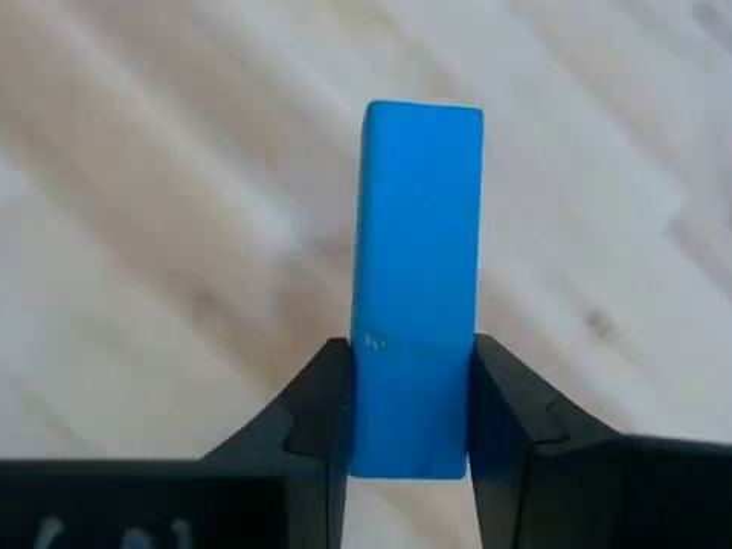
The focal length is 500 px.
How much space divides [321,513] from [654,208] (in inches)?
7.92

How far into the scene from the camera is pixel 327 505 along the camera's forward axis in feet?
0.241

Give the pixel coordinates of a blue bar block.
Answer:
(420, 229)

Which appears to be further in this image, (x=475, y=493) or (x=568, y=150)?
(x=568, y=150)

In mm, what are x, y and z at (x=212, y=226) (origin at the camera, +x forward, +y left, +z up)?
(153, 48, 15)

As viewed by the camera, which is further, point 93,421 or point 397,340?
point 93,421

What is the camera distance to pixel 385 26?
18.1cm

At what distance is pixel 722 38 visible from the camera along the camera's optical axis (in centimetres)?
23.6

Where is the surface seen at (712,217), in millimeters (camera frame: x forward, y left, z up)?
(220, -151, 25)

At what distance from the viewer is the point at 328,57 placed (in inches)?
6.78

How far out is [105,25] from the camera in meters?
0.150

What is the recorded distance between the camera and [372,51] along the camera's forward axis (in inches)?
7.01

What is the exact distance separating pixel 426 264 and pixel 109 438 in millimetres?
105

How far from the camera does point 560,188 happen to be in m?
0.196

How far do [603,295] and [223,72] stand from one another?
0.162 m

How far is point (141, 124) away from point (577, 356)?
173 mm

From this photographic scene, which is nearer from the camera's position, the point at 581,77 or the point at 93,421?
the point at 93,421

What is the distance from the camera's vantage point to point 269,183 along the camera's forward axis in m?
0.160
